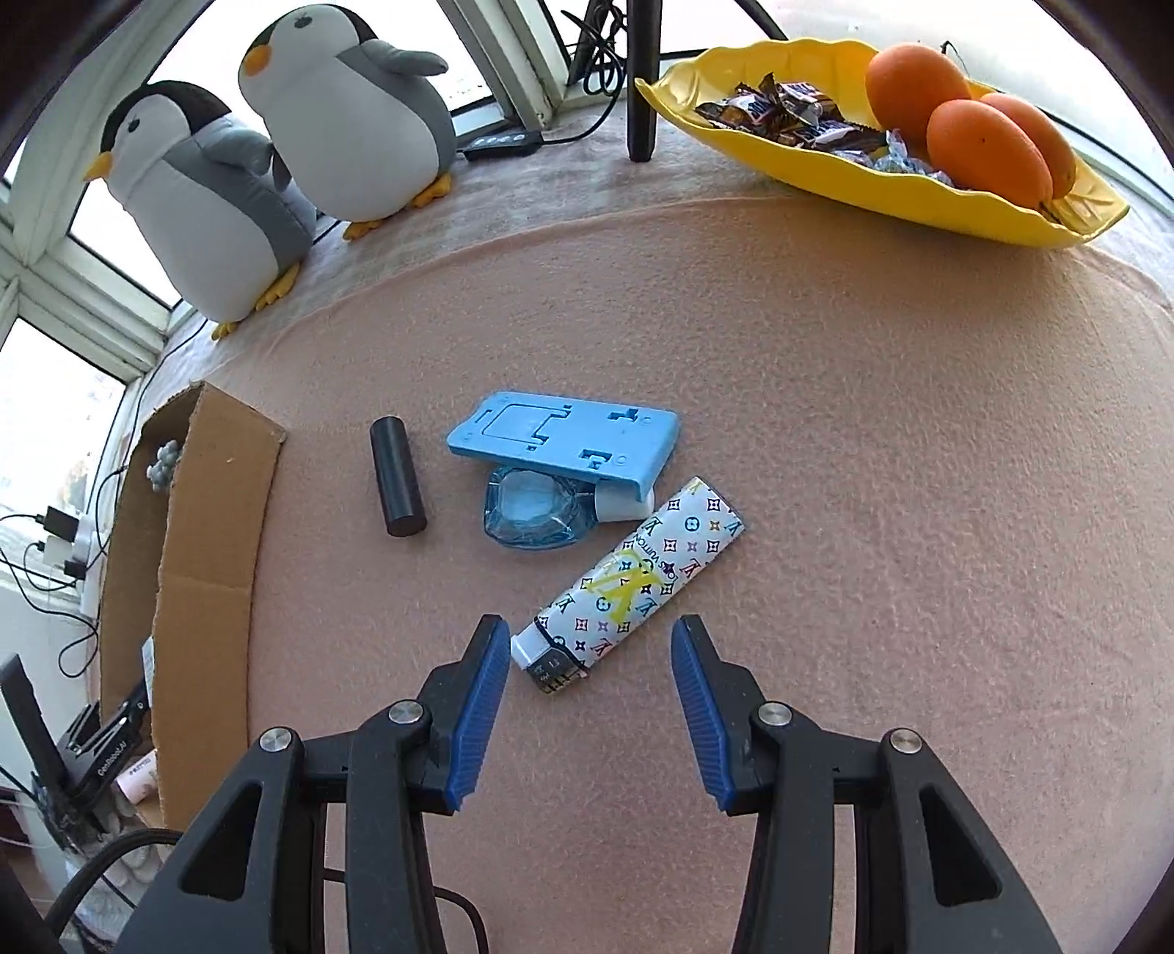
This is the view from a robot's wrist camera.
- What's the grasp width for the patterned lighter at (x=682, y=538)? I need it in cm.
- 2.2 centimetres wide.
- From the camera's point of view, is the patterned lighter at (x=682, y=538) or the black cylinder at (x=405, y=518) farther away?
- The black cylinder, by depth.
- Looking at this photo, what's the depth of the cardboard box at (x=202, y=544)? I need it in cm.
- The camera is 16.5 centimetres from the cardboard box at (x=202, y=544).
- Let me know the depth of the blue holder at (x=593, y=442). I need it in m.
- Estimated at 0.143 metres.
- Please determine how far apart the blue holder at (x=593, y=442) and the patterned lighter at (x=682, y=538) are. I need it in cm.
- Close to 4.1 centimetres.
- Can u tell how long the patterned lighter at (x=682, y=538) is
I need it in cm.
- I'd say 8.0 centimetres.
